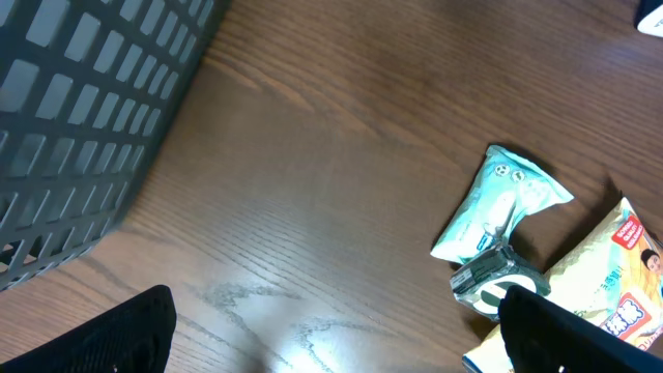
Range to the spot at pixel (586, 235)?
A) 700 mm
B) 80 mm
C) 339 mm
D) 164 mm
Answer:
C) 339 mm
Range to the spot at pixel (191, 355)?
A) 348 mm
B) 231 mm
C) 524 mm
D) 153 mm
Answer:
A) 348 mm
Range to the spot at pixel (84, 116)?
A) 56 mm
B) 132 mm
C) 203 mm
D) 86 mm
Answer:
C) 203 mm
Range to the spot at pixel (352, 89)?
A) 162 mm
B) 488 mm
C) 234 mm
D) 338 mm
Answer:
D) 338 mm
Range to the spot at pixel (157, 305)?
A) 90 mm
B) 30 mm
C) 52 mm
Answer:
A) 90 mm
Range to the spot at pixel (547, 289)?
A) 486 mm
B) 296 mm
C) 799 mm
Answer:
B) 296 mm
